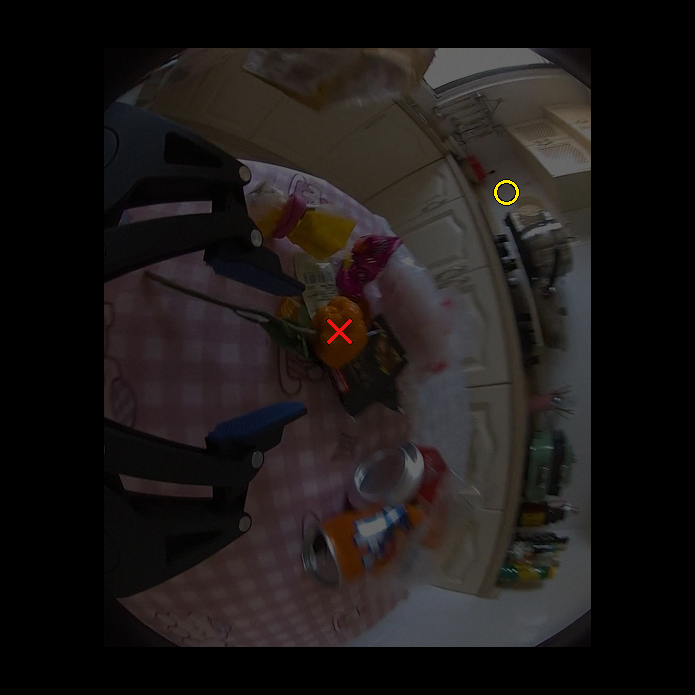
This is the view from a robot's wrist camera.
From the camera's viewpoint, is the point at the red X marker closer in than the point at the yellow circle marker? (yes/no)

Yes

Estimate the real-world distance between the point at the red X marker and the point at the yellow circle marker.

1877 mm

